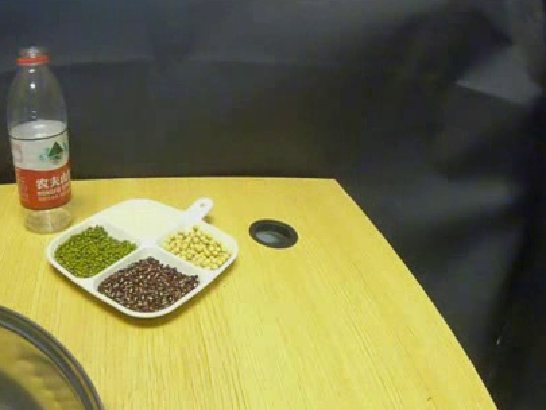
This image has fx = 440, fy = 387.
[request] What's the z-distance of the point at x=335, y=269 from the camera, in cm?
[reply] Around 44.3 centimeters.
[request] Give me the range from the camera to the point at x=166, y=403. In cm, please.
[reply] Around 26.2 centimeters.
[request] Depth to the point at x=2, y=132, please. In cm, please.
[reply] Around 47.6 centimeters.
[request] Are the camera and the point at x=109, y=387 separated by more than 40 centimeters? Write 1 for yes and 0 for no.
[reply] 0
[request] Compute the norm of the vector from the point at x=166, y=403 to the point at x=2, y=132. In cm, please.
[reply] Around 44.4 centimeters.
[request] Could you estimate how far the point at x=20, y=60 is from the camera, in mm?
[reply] Around 350 millimeters.
